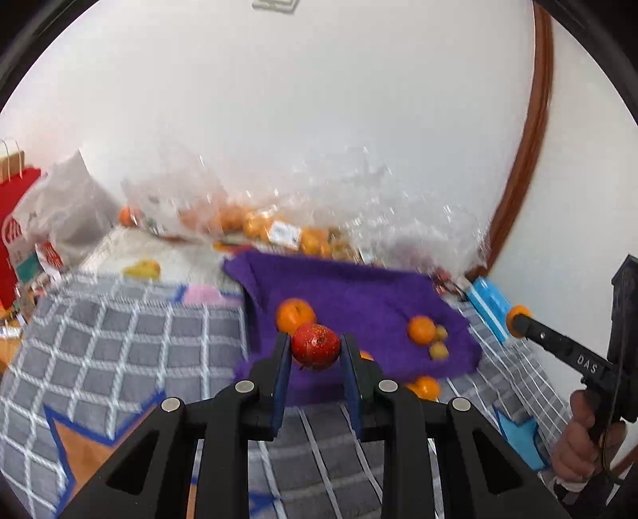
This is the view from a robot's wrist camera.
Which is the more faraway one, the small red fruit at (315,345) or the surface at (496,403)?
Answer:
The surface at (496,403) sits farther back.
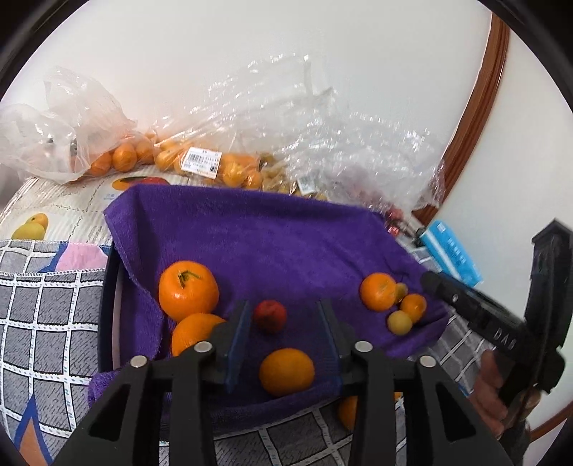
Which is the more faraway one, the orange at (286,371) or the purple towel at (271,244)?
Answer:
The purple towel sits farther back.
